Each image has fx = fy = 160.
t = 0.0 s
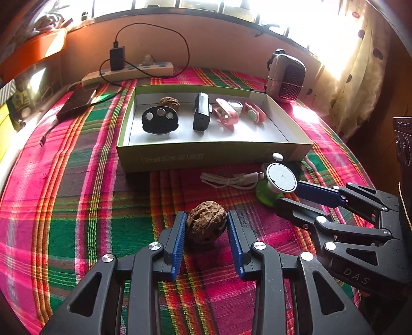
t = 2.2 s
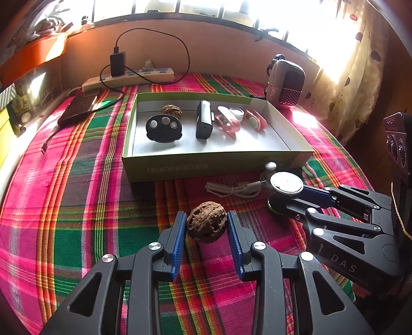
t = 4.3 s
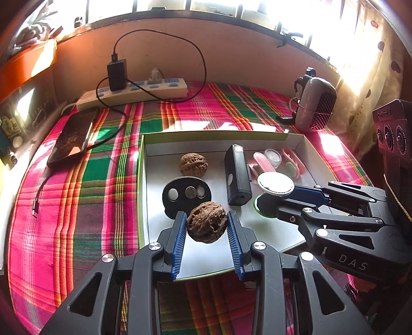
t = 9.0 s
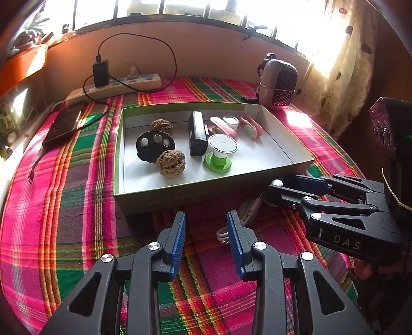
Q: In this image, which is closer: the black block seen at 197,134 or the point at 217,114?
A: The black block seen at 197,134 sits closer.
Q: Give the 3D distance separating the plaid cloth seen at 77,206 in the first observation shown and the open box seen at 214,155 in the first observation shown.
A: 14.6 cm or so.
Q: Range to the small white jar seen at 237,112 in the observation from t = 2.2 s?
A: The depth is 24.4 cm.
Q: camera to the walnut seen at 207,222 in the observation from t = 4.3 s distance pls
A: It's roughly 10.4 cm from the lens.
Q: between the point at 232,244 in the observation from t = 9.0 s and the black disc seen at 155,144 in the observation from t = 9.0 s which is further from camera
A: That's the black disc seen at 155,144 in the observation from t = 9.0 s.
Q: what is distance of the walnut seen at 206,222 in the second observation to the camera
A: Roughly 10.3 cm from the viewpoint.
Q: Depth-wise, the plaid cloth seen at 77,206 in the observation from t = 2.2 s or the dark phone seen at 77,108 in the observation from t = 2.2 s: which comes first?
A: The plaid cloth sits closer.
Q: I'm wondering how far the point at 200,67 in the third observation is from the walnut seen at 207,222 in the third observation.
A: Approximately 42.7 cm.
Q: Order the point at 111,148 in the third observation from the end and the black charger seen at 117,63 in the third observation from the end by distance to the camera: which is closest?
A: The point at 111,148 in the third observation from the end is nearer the lens.
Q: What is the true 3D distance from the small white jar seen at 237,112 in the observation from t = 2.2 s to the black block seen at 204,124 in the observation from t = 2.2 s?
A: The distance is about 8.4 cm.
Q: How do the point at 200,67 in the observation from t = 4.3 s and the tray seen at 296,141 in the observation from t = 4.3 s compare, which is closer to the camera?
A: Looks like the tray seen at 296,141 in the observation from t = 4.3 s.
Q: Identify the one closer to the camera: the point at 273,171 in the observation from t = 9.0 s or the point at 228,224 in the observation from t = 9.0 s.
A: I'd say the point at 228,224 in the observation from t = 9.0 s.
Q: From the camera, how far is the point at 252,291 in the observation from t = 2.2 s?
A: Somewhere near 10.1 cm.
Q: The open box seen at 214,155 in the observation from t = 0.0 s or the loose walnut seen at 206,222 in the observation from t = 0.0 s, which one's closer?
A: Looks like the loose walnut.
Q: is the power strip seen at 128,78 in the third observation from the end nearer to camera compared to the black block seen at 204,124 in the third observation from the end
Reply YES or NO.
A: NO
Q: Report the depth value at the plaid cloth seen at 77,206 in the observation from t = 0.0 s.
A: 11.3 cm.
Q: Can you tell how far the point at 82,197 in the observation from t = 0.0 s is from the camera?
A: Its depth is about 12.0 cm.
